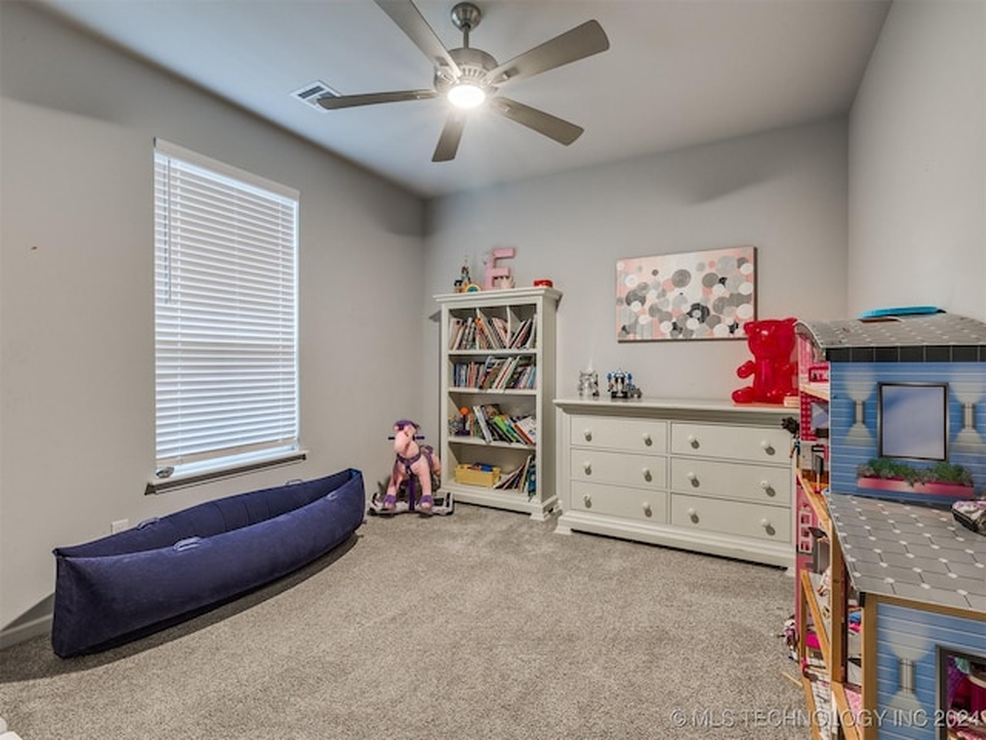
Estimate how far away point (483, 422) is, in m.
3.545
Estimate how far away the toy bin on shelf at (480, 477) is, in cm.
356.4
